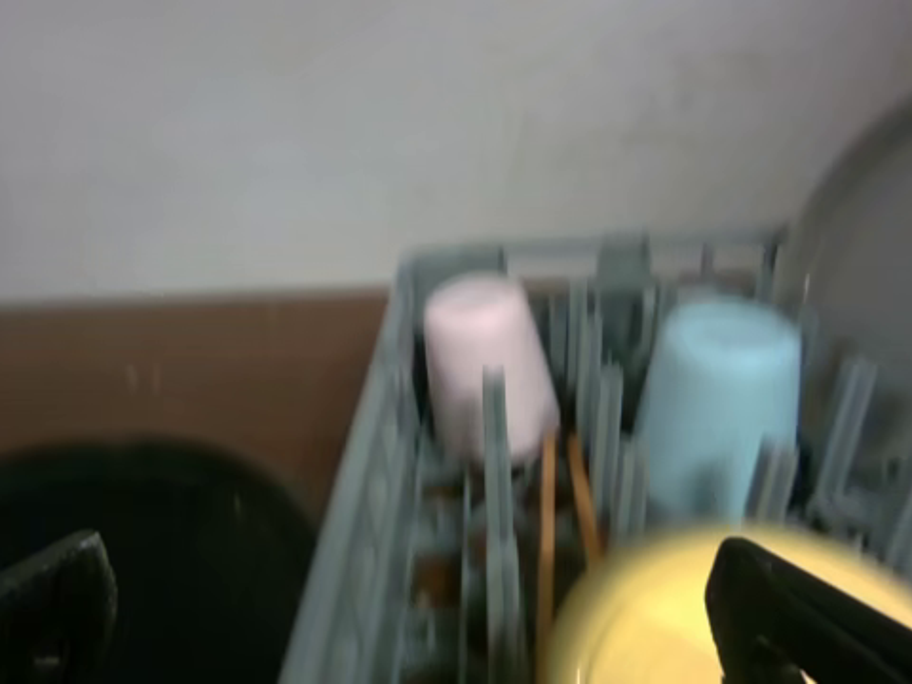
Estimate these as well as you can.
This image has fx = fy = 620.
The side-to-side move that centers the gripper on the yellow bowl at <607, 654> is 0.052 meters to the right.
In the pointing direction, the distance still to close between the jaws and the yellow bowl at <607, 654> is 0.037 meters.
In my own camera frame, to point at the yellow bowl at <607, 654> I have to go down.
